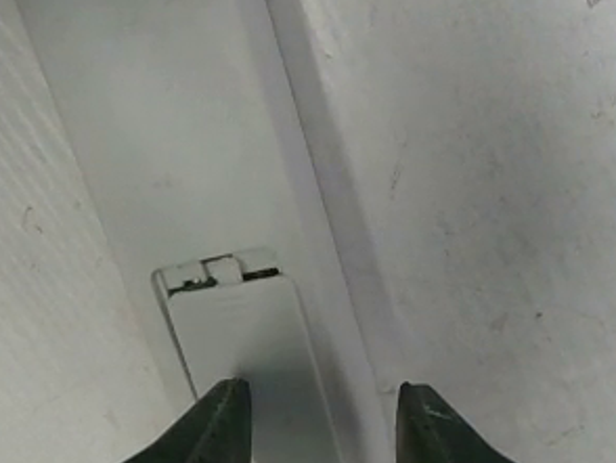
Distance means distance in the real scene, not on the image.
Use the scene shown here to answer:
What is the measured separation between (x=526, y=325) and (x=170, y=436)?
0.258 ft

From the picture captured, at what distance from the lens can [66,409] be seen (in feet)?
0.609

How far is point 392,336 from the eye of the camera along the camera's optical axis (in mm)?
165

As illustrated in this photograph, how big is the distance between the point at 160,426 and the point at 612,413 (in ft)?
0.317

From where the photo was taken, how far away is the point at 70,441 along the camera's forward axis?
0.188 metres

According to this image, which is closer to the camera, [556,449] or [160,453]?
[160,453]

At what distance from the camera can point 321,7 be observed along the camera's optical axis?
146mm

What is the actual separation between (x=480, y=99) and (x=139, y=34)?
59 millimetres

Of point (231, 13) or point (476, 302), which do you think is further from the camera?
point (476, 302)

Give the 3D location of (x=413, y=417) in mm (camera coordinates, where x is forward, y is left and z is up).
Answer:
(119, -16, -27)

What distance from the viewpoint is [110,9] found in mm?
131

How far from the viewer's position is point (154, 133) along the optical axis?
0.137 meters

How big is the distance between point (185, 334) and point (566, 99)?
0.258ft

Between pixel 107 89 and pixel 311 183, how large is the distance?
38 millimetres

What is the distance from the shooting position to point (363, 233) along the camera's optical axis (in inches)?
6.24

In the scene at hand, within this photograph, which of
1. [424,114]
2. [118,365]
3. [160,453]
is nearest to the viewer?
[160,453]

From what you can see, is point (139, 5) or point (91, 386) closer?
point (139, 5)

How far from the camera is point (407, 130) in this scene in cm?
15.0

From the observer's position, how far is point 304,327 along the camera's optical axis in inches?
5.64

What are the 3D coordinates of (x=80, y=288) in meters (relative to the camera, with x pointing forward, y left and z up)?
(0.174, 0.047, -0.012)

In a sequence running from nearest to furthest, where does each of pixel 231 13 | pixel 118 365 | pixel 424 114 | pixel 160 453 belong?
pixel 160 453, pixel 231 13, pixel 424 114, pixel 118 365

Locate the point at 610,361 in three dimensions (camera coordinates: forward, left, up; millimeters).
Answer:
(158, -59, -25)

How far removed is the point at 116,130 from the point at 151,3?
0.021m
